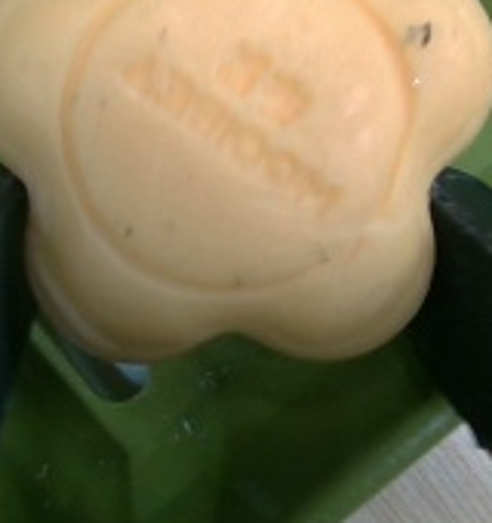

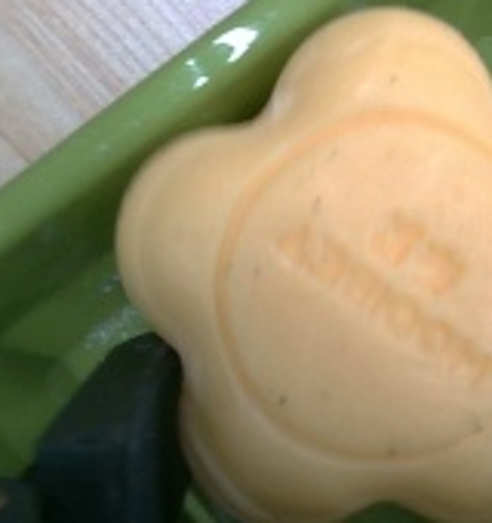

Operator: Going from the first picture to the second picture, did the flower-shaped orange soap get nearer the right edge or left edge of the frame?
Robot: right edge
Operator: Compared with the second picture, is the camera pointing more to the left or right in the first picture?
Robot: right
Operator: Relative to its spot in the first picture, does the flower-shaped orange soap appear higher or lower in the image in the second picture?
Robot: lower
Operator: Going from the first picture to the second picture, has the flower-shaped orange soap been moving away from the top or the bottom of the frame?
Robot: the top
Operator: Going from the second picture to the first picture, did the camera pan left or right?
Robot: right
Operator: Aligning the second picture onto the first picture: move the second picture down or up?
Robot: up
